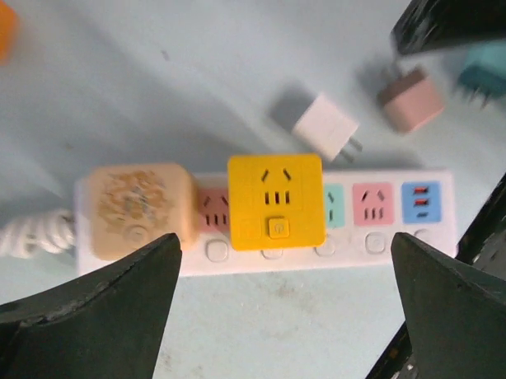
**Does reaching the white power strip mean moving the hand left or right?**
right

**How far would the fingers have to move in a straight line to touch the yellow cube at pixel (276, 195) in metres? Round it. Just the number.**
0.07

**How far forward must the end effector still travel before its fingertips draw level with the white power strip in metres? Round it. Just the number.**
0.10

